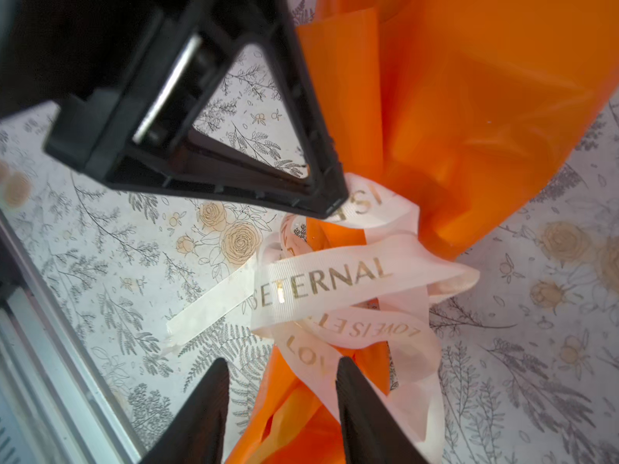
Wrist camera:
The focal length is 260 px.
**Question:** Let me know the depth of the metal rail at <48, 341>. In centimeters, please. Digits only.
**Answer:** 24.3

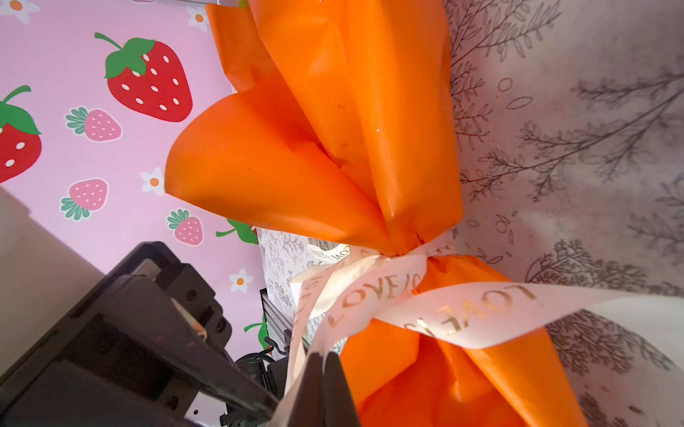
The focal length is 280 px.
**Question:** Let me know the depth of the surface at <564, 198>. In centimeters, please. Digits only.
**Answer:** 12.7

